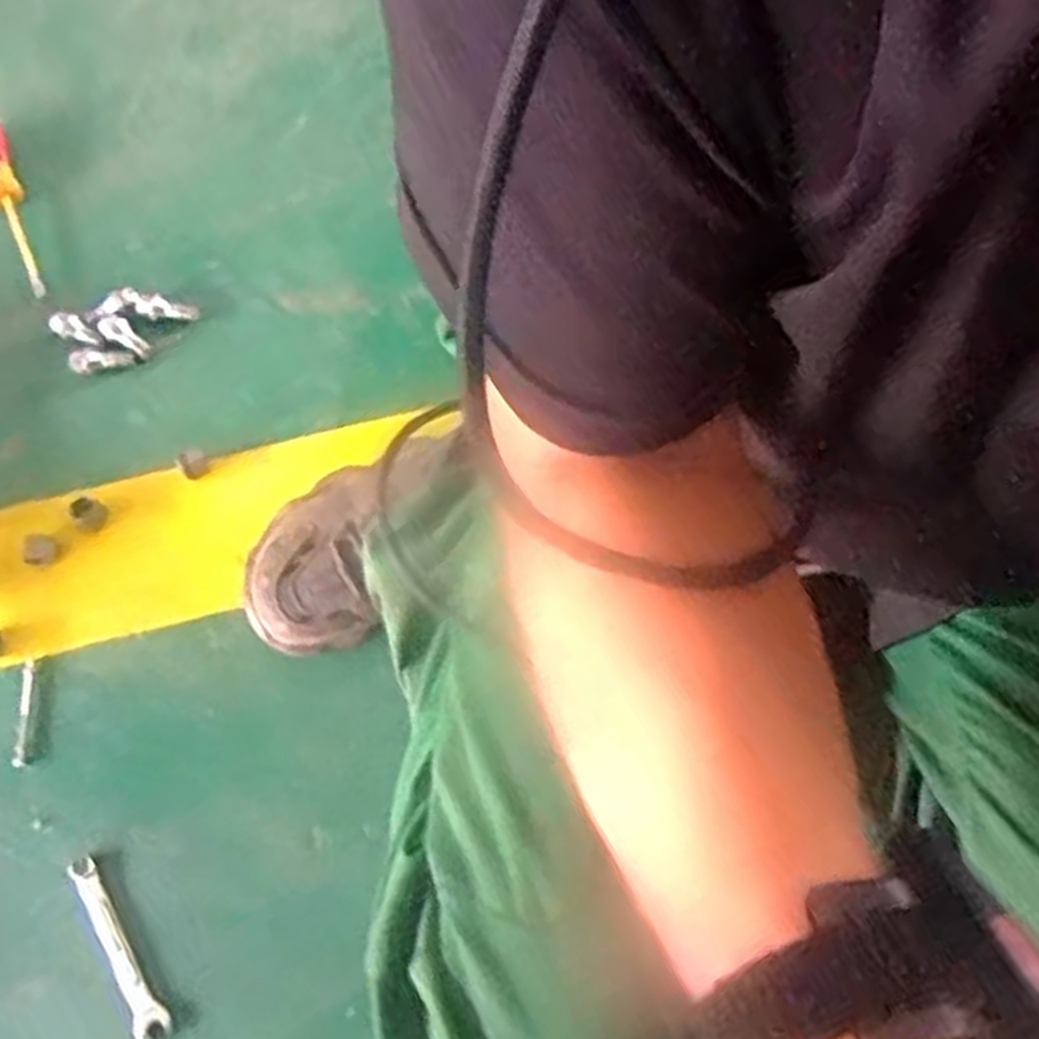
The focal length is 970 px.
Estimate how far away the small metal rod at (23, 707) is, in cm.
66.8
